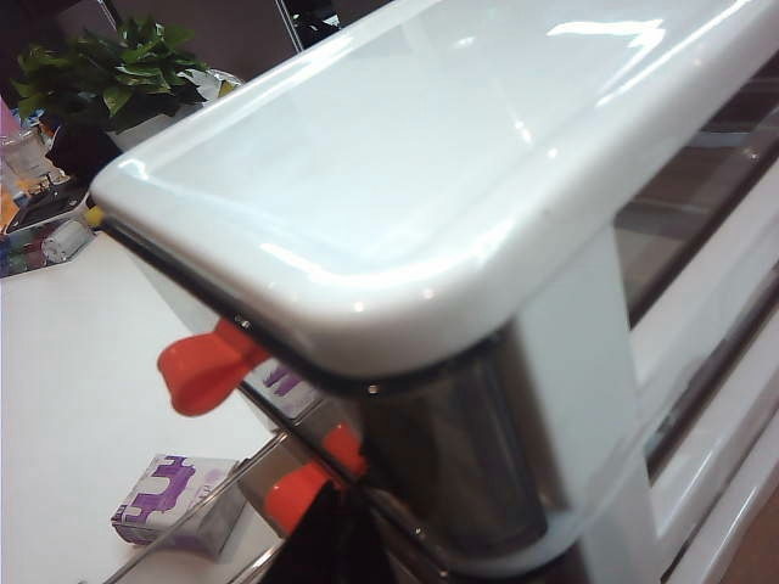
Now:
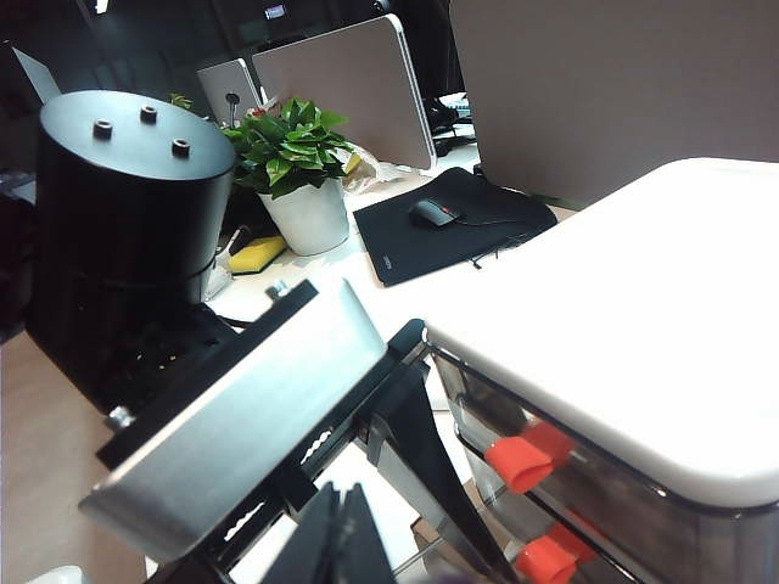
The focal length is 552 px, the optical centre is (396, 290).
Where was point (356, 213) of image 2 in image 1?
hidden
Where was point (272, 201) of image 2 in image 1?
[117, 136]
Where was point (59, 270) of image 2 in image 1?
out of view
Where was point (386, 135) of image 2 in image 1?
[259, 59]
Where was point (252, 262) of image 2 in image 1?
hidden
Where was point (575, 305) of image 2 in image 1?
[286, 128]
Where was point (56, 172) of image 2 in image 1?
moved
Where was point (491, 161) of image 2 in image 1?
hidden
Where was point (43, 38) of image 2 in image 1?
out of view
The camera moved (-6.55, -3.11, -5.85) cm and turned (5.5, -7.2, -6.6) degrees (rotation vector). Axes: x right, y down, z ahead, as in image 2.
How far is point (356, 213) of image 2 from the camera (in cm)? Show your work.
In image 1: hidden, so can't triangulate
Depth by eye ≈ 109.0 cm
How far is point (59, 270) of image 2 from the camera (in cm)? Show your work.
In image 1: out of view, so can't triangulate
Depth by eye ≈ 18.4 cm
